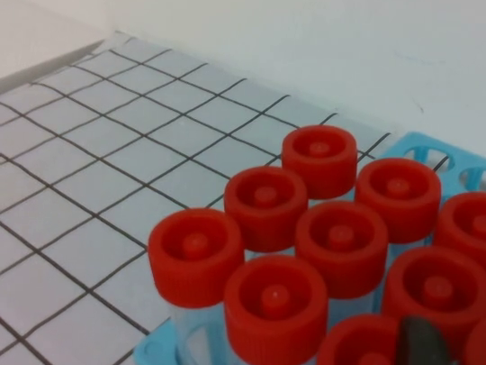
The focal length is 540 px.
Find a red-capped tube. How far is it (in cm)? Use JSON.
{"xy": [400, 187], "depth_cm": 17.3}
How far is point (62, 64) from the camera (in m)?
0.518
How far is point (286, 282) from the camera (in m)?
0.144
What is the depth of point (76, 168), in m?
0.361
